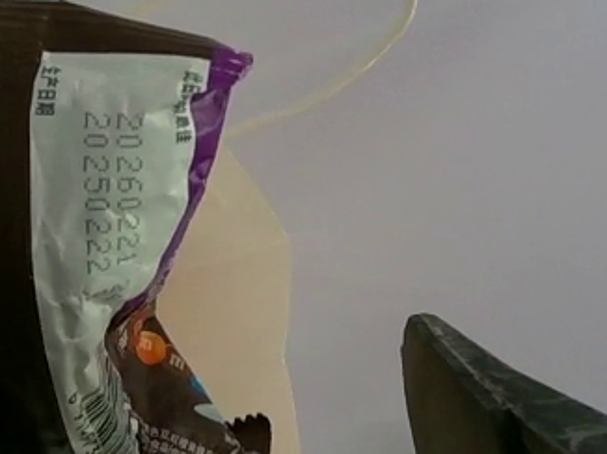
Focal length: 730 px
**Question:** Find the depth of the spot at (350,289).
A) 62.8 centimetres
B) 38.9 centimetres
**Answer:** A

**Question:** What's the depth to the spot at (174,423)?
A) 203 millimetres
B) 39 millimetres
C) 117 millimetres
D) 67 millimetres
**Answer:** C

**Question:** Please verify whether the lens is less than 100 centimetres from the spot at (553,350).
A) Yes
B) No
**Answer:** A

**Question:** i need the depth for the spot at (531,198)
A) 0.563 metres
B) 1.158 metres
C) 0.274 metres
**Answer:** A

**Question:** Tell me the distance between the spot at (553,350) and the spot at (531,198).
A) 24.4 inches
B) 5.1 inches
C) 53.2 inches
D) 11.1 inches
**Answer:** B

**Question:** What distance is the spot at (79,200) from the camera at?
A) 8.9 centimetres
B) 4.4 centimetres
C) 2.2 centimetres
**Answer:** A

